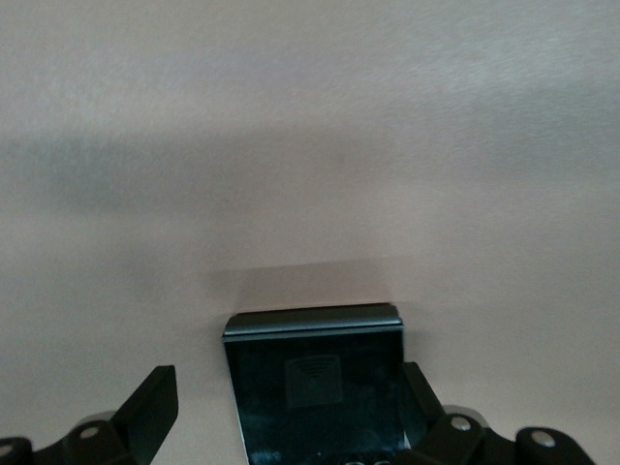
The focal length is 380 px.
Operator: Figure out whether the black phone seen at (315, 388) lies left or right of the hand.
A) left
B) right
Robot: B
